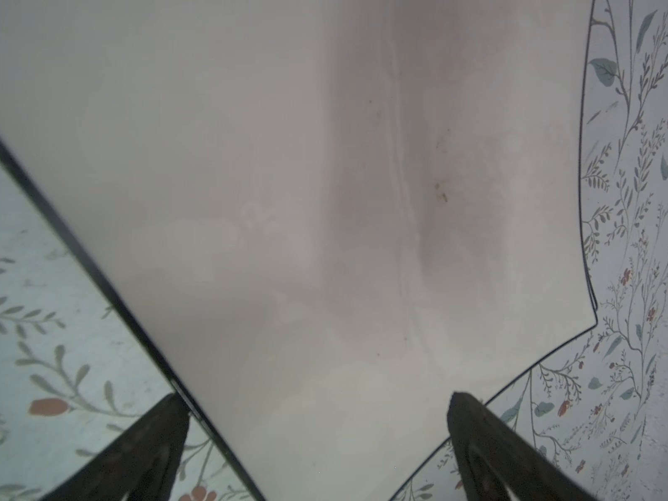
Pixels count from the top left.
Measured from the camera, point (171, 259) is 105 millimeters away.
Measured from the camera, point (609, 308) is 275 millimeters away.
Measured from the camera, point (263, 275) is 122 millimeters away.
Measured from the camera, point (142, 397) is 112 millimeters away.
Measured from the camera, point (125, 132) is 90 millimeters away.
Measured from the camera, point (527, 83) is 165 millimeters away.
